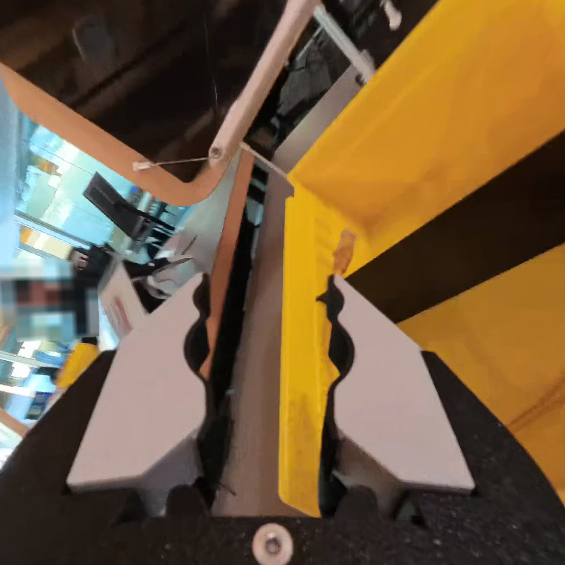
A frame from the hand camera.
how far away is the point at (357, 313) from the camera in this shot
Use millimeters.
Roughly 106 mm.
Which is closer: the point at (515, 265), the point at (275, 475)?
The point at (515, 265).
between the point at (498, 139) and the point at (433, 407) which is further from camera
The point at (498, 139).
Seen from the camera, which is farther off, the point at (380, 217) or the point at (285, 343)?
The point at (380, 217).
